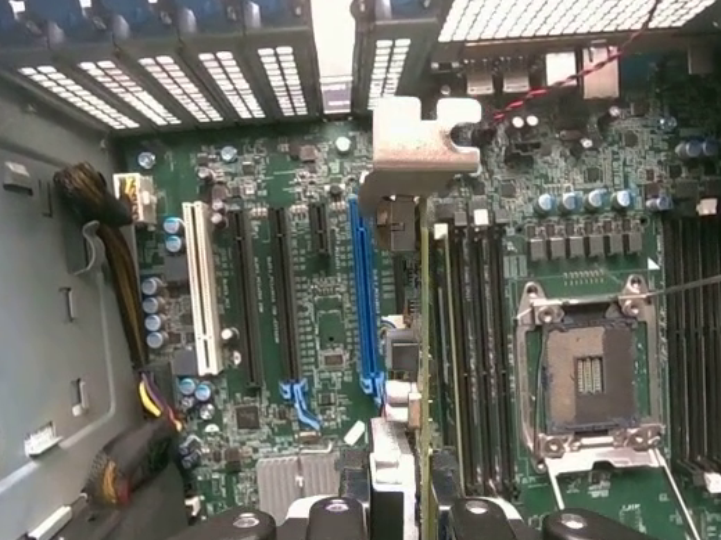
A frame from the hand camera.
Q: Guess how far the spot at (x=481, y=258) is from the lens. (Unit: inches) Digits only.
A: 11.1
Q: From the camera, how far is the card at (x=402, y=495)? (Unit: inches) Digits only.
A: 4.8
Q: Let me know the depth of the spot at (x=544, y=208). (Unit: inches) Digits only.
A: 10.9
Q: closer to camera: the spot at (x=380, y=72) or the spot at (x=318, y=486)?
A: spot at (x=380, y=72)
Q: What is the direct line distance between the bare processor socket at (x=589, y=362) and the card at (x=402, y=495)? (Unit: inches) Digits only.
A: 7.9
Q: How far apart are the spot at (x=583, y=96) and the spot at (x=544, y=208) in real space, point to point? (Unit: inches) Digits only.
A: 2.2
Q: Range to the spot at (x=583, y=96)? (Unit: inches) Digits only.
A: 10.2
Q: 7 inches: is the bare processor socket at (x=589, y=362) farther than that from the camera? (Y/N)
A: Y
